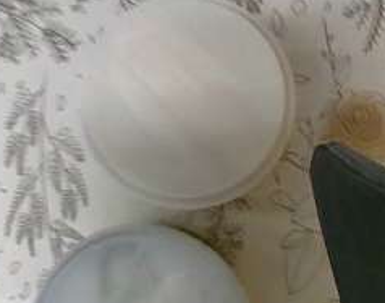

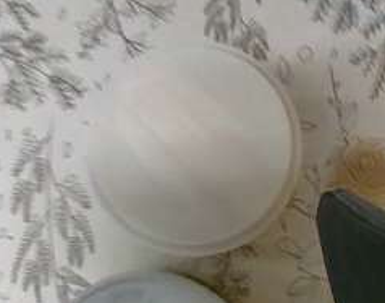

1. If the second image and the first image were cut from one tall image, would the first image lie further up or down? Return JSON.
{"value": "down"}
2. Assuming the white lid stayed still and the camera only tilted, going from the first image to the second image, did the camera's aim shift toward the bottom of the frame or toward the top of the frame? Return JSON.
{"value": "toward the top of the frame"}
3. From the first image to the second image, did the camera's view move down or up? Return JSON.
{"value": "up"}
